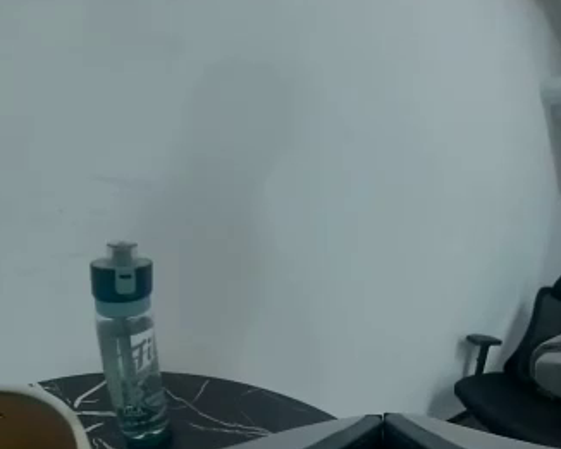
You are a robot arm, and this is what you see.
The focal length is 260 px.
1. Which of these is closer to the viewer: the surface at (143, 293) or the surface at (520, 394)?
Should be the surface at (143, 293).
2. Which of these is closer to the viewer: the surface at (527, 338) or the surface at (169, 377)?
Should be the surface at (169, 377).
3. Which of these is closer to the viewer: the surface at (408, 399) or the surface at (191, 365)?
Should be the surface at (191, 365).
